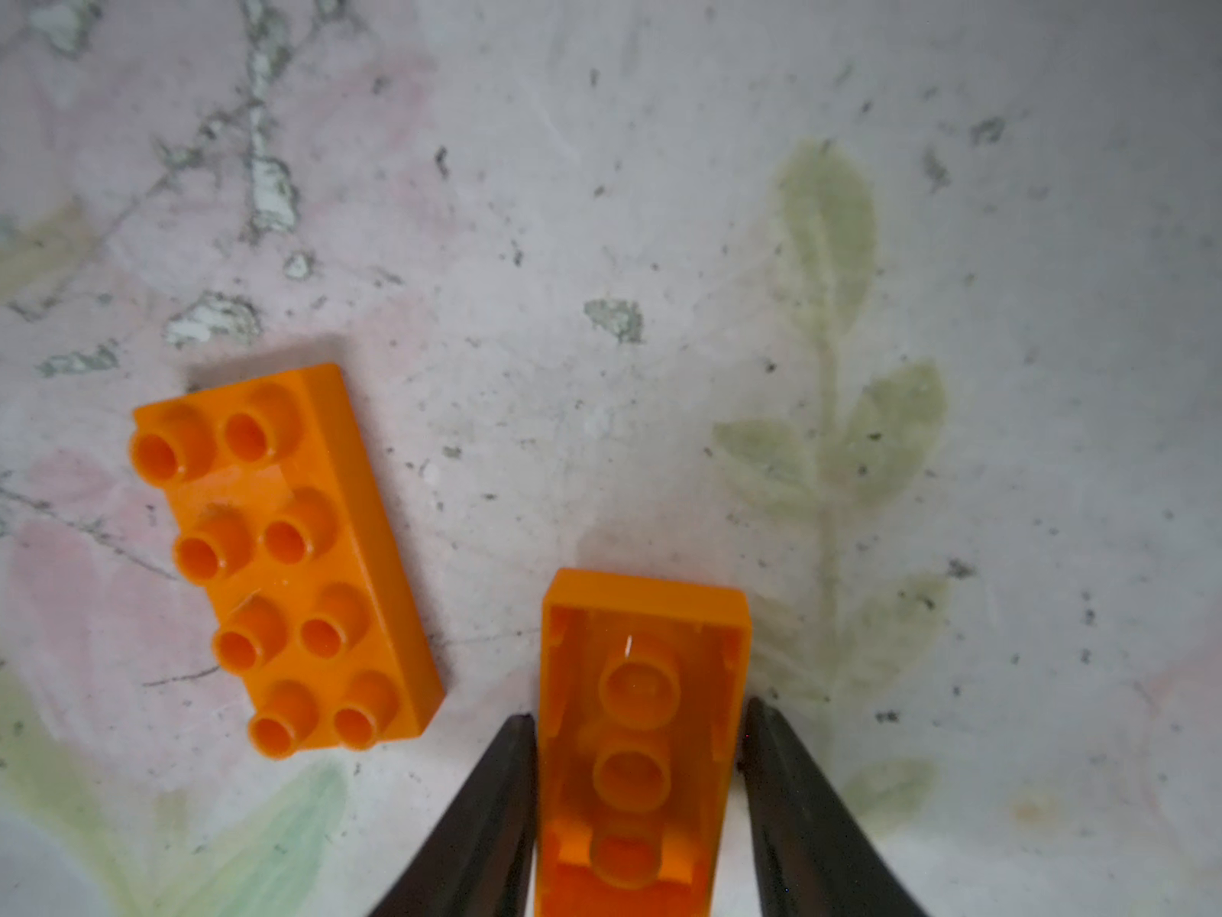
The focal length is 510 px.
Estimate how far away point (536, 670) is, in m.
0.10
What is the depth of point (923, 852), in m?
0.10
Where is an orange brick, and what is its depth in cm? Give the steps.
Pixel: (253, 456)
Edge pixels: (226, 387), (342, 744)
Size in the image = sqrt((342 - 226)^2 + (744 - 387)^2) = 375 px
True size ≈ 5.9 cm
Depth = focal length * true size / size in the image = 510 * 5.9 / 375 = 8.0 cm
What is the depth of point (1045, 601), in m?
0.09
